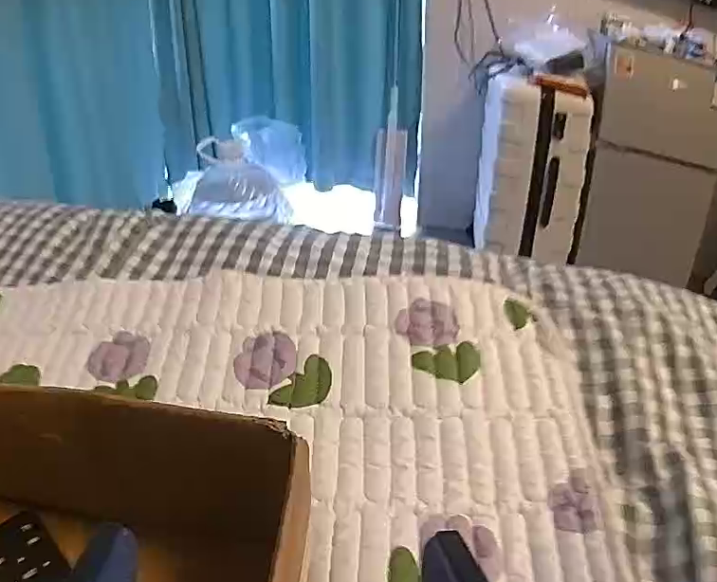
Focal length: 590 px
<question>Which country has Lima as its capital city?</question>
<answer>Lima is the capital city of Peru.</answer>
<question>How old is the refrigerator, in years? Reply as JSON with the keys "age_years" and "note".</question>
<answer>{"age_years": null, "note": "The photo can't show how old the refrigerator is."}</answer>
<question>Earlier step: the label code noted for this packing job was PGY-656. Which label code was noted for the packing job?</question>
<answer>PGY-656</answer>
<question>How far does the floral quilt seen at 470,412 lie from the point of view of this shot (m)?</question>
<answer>0.339 metres</answer>
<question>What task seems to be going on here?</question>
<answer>Moving items into or out of a box</answer>
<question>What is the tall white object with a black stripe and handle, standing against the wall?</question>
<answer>A suitcase</answer>
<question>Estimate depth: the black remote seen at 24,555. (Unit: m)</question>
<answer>0.234 metres</answer>
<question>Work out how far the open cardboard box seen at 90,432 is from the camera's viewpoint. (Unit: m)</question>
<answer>0.217 metres</answer>
